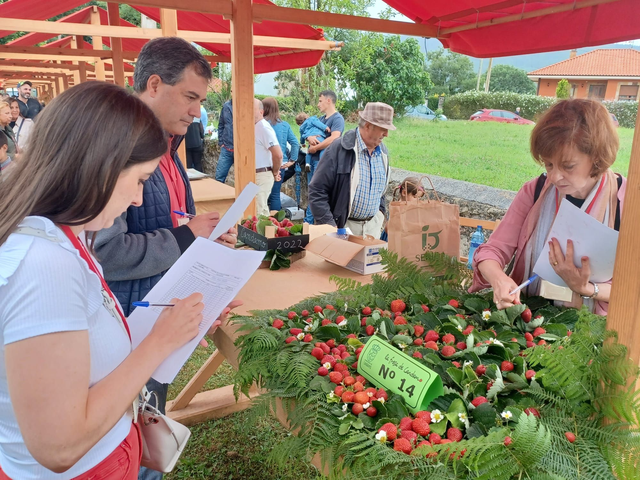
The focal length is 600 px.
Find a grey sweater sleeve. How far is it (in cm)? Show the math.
Pixel: (139, 250)
Opposite edges: (96, 255), (192, 241)
Size in pixels = √((192 - 96)² + (255 - 241)²) = 97 px
True size ≈ 23.7 cm
Distance from the camera = focal length · true size / size in pixels = 600 · 23.7 / 97 = 146.6 cm
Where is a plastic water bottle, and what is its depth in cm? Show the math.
Pixel: (475, 244)
Opposite edges: (468, 267), (481, 225)
Size in pixels = √((481 - 468)² + (267 - 225)²) = 44 px
True size ≈ 19.2 cm
Distance from the camera = focal length · true size / size in pixels = 600 · 19.2 / 44 = 261.8 cm
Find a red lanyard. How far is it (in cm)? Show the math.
Pixel: (93, 270)
Opposite edges: (65, 225), (130, 339)
Size in pixels = √((130 - 65)² + (339 - 225)²) = 131 px
True size ≈ 22.3 cm
Distance from the camera = focal length · true size / size in pixels = 600 · 22.3 / 131 = 102.1 cm
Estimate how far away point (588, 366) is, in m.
1.084
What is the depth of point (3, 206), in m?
0.966
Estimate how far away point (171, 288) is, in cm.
128.7
